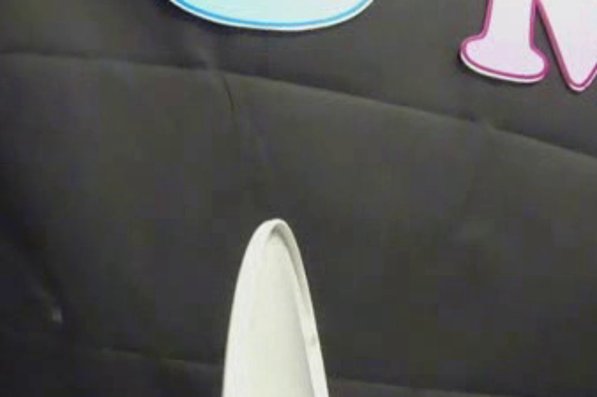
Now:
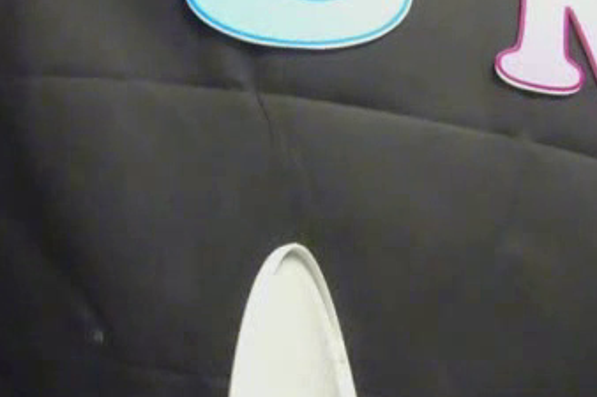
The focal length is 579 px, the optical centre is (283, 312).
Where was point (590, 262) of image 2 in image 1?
[548, 248]
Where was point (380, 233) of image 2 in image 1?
[339, 216]
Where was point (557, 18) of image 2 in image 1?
[524, 8]
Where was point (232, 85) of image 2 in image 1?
[196, 65]
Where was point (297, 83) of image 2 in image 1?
[262, 64]
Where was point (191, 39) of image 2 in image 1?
[158, 19]
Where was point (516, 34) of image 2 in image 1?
[483, 22]
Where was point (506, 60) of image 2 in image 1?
[471, 47]
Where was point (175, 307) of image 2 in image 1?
[133, 288]
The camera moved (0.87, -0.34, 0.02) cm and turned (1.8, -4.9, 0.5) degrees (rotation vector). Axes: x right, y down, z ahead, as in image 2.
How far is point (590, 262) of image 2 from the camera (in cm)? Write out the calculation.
In image 1: (548, 248)
Lens distortion: too large to triangulate
Depth ≈ 66.9 cm
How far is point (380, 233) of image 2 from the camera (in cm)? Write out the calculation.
In image 1: (339, 216)
Lens distortion: too large to triangulate
Depth ≈ 67.6 cm
